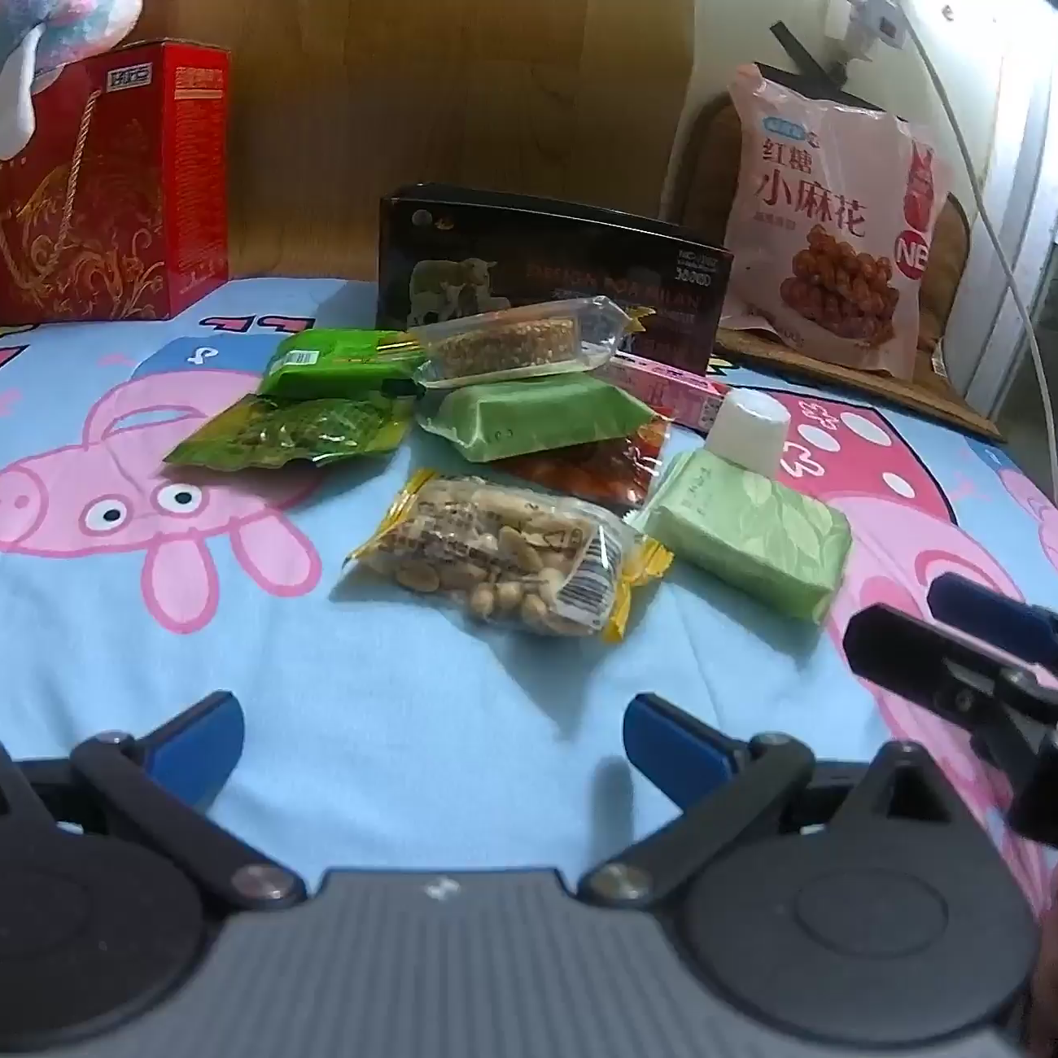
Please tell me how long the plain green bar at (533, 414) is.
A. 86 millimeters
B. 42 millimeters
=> A
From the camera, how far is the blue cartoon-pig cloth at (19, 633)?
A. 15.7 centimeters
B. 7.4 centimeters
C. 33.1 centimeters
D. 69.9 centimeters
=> A
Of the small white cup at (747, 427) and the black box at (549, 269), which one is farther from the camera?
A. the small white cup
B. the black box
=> B
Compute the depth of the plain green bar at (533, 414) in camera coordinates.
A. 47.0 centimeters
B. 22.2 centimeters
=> B
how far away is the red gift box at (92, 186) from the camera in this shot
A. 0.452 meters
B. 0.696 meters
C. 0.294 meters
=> C
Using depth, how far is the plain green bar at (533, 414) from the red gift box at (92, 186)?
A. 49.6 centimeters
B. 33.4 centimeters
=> B
